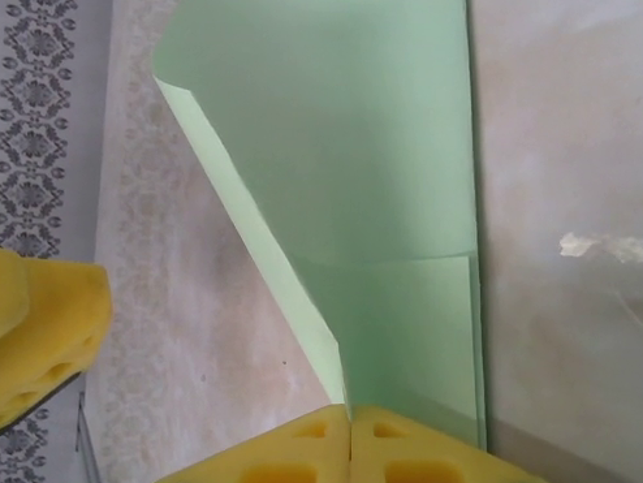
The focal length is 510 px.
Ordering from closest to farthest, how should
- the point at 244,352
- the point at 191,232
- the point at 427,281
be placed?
1. the point at 427,281
2. the point at 244,352
3. the point at 191,232

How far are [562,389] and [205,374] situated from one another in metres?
0.173

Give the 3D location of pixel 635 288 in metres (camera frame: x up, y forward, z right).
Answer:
(-0.006, 0.066, 0.042)

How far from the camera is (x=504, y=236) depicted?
86 mm

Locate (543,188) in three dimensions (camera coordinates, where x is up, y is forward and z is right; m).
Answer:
(0.009, 0.080, 0.036)

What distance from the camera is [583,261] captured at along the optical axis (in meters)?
0.073

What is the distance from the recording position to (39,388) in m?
0.127

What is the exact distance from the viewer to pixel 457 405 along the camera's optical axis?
9.1cm

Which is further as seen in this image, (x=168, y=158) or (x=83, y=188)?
(x=83, y=188)

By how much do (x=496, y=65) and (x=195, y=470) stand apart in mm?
81

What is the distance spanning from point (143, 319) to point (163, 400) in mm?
72

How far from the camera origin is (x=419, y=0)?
0.106m

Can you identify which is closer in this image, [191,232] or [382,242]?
[382,242]

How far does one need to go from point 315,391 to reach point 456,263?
0.206 ft

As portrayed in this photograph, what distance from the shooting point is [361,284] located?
11.3cm

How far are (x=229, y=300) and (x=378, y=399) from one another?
0.107m

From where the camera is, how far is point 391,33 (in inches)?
4.41

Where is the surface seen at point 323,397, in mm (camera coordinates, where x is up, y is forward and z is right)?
(-41, 134, 1)

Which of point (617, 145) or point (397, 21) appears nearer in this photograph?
point (617, 145)

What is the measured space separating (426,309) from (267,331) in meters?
0.080

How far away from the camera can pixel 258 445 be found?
0.075 meters

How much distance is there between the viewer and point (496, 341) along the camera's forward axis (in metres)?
0.086

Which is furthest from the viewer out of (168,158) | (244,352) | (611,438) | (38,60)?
(38,60)
